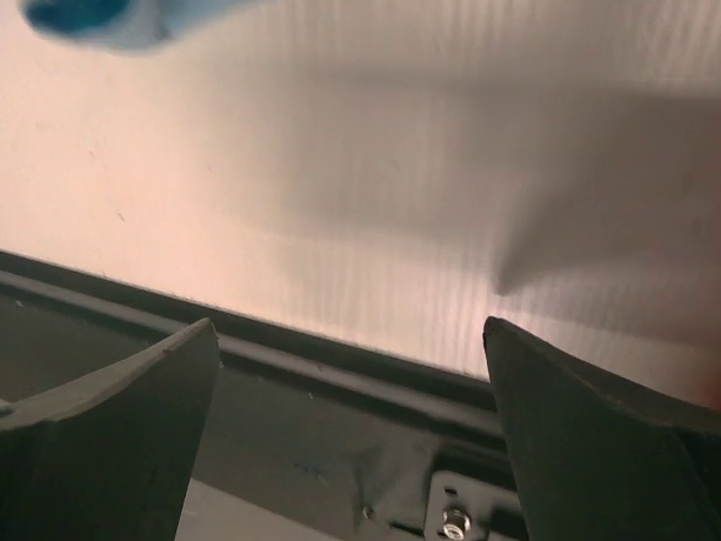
### Which is the more distant of the surface at [675, 128] and the surface at [244, 137]?
the surface at [244, 137]

### The surface at [639, 318] and the surface at [199, 465]: which of them is farther from the lens?
the surface at [199, 465]

### farther from camera: the surface at [346, 115] or the surface at [41, 432]?
the surface at [346, 115]

### Find the distance between the surface at [375, 200] and the camera.
6.0 inches

### How long would a straight line from the surface at [41, 432] to the surface at [244, 137] be?
4.5 inches

### I'm wondering how far the surface at [375, 200] is from the surface at [639, 318].
3.6 inches

